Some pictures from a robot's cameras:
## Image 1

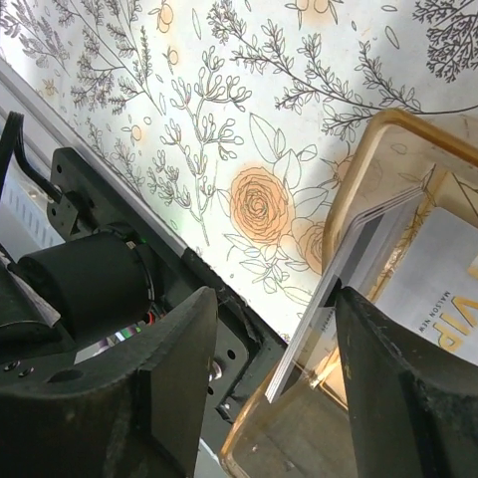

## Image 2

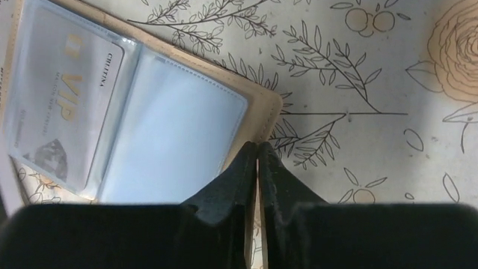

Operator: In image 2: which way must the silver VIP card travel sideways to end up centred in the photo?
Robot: right
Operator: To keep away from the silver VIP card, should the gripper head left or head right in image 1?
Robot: left
